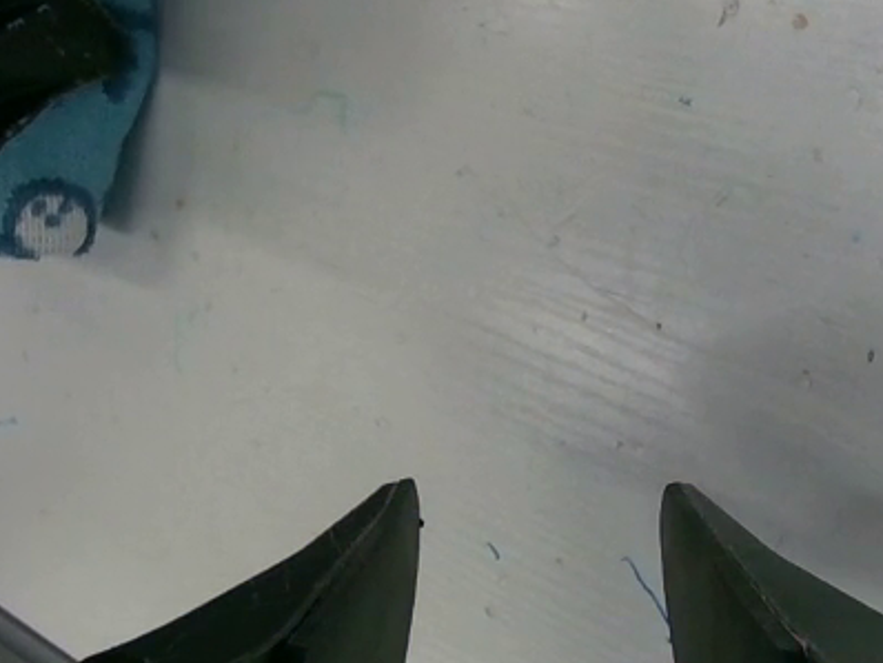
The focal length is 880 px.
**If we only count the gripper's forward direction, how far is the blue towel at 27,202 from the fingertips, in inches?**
4.4 in

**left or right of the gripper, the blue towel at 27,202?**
left

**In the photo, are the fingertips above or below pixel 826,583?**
above

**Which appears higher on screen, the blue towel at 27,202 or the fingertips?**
the blue towel at 27,202

